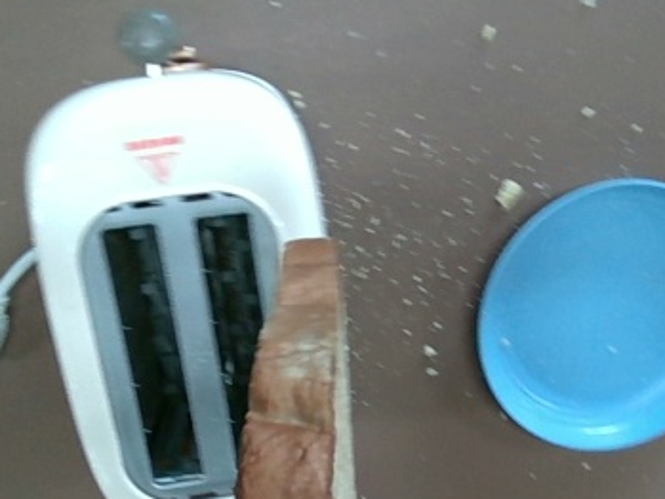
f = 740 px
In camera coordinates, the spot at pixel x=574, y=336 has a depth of 52.6 cm.
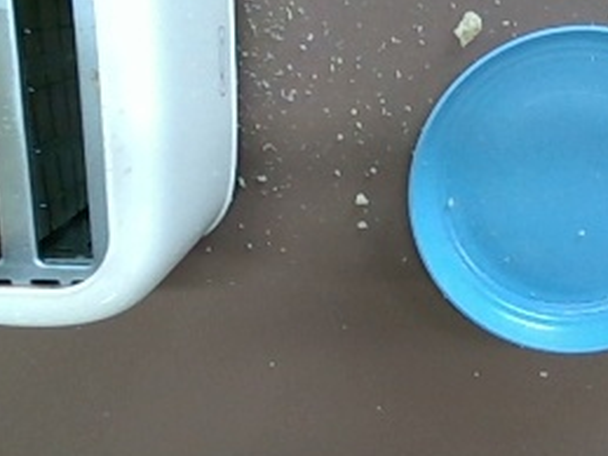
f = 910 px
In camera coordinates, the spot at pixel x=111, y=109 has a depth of 39.5 cm.
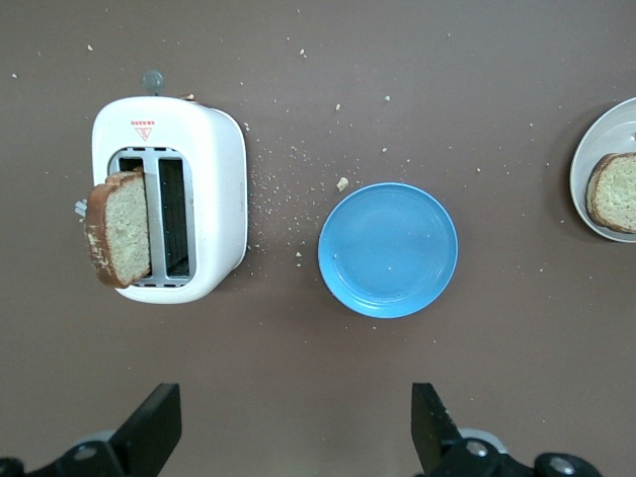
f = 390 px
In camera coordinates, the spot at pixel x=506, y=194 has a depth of 55.6 cm.
